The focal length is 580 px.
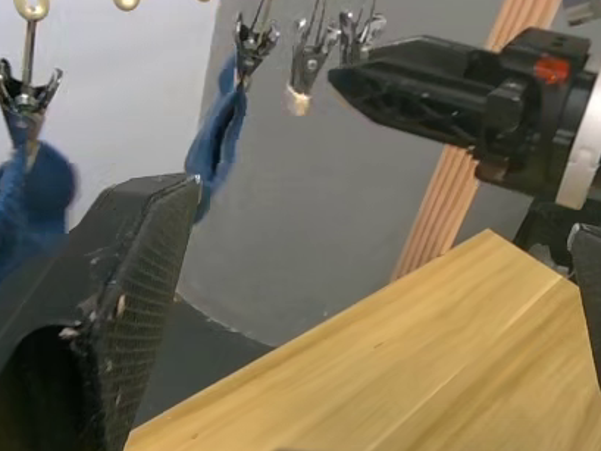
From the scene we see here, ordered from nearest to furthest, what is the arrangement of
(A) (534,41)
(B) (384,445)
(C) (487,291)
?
(A) (534,41) < (B) (384,445) < (C) (487,291)

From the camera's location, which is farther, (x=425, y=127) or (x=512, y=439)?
(x=512, y=439)

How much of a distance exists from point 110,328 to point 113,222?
0.016 meters

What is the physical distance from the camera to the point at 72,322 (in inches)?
2.50

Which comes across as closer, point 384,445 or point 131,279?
point 131,279

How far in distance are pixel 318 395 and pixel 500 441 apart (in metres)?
0.132

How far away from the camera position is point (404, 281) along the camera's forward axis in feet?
1.802

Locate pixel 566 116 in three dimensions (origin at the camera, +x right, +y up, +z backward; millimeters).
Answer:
(99, 40, -206)

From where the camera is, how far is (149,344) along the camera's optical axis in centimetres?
8.1

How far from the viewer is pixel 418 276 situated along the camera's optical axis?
1.820 feet

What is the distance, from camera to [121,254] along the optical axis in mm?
72

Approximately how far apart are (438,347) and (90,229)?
437 millimetres

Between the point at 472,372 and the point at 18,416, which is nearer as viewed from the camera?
the point at 18,416

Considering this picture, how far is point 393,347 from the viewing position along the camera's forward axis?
18.65 inches

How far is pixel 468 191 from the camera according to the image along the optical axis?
0.585m

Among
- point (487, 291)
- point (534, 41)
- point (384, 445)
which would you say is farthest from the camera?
point (487, 291)

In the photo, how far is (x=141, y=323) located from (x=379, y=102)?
0.174 m

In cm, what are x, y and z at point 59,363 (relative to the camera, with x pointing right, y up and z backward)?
(-2.6, -1.5, -6.5)

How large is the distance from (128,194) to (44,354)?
0.028 meters

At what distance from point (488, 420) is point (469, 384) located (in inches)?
1.35

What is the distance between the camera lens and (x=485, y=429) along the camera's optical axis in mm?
412

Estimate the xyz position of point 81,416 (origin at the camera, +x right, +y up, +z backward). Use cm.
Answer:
(-2.5, -2.2, -7.0)

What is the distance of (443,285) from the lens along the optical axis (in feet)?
1.789
